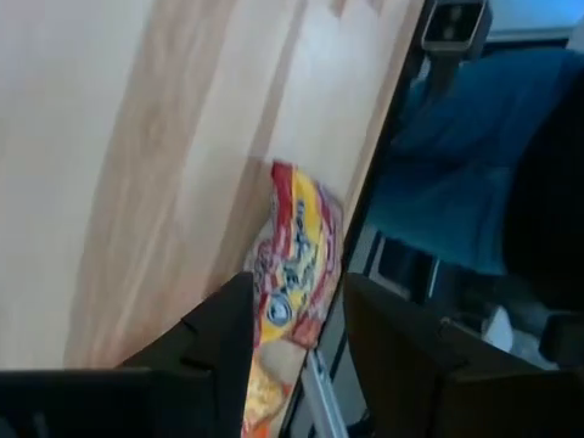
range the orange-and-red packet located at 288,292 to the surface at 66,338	13 cm
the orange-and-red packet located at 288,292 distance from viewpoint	25 cm
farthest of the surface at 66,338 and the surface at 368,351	the surface at 66,338
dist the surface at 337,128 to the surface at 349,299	24 cm
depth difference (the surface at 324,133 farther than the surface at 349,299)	21 cm
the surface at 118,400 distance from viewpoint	3 cm
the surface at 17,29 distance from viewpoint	15 cm
